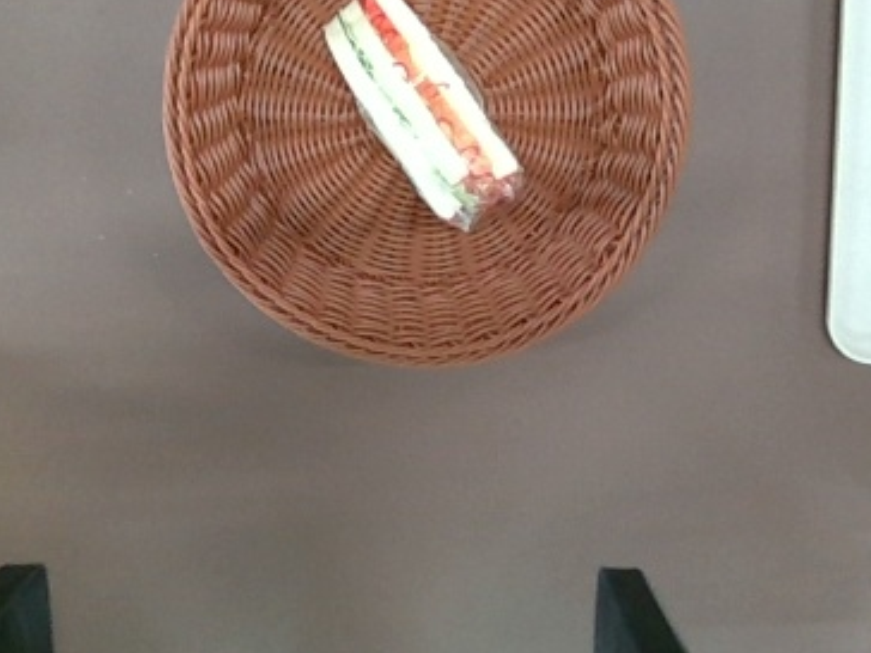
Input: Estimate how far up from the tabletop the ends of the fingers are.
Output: I'd estimate 43.7 cm.
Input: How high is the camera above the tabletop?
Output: It's 57.8 cm up.
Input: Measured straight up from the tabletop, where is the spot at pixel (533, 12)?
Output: Its height is 1.5 cm.
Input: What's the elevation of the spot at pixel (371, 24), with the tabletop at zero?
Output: Its height is 5.5 cm.
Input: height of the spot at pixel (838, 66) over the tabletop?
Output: Its height is 0.0 cm.
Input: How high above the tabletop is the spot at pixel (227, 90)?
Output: Its height is 2.1 cm.
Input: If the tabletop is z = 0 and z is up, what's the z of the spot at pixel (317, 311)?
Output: Its height is 4.3 cm.
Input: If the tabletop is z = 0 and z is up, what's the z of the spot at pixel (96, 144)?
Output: Its height is 0.0 cm.
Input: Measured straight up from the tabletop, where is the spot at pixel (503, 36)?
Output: Its height is 2.1 cm.
